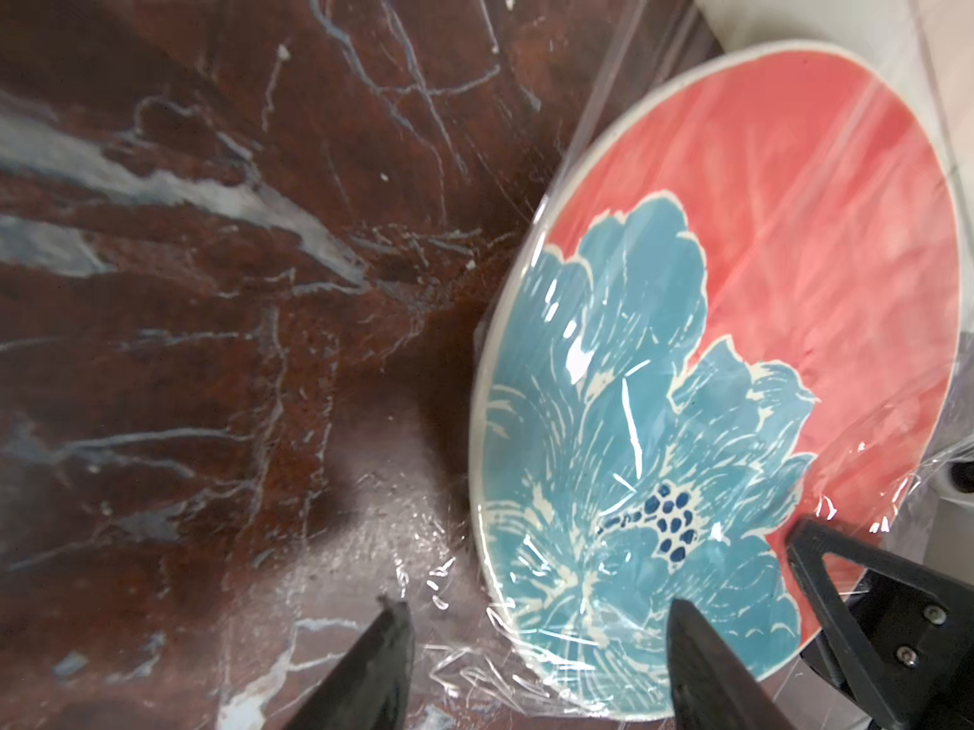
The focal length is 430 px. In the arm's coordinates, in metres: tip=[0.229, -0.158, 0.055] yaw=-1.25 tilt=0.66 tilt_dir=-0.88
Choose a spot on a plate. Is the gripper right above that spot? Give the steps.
Plate: pixel (721, 344)
Going straight down, the gripper lands at: (482, 561)
Error right in the image ≈ 0.096 m
Error up in the image ≈ 0.046 m
Image right, in the arm's axes = (cos(yaw), sin(yaw)) = (cos(-1.25), sin(-1.25)) = (0.315, -0.949)
Image up, in the arm's axes = (-sin(yaw), cos(yaw)) = (0.949, 0.315)
Move = error right × image right + error up × image up = 0.096 × (0.315, -0.949) + 0.046 × (0.949, 0.315) = (0.074, -0.077) m
Target = tip + move = (0.229, -0.158) + (0.074, -0.077) = (0.303, -0.235) m
Length of the move = √(0.074² + (-0.077)²) = 0.107 m
Lined up (within 0.02 m)? 0.107 ≥ 0.02, so no
